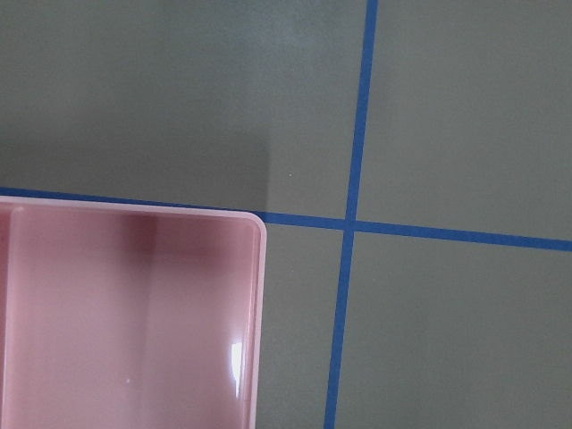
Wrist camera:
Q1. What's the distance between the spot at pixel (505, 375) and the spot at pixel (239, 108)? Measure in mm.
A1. 364

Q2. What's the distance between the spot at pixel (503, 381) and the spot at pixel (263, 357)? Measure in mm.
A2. 236

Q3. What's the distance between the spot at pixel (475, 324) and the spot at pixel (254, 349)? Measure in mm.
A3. 233

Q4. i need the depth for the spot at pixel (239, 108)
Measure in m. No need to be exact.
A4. 0.38

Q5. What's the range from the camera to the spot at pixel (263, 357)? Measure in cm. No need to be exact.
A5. 39

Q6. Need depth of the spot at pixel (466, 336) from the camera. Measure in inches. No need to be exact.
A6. 16

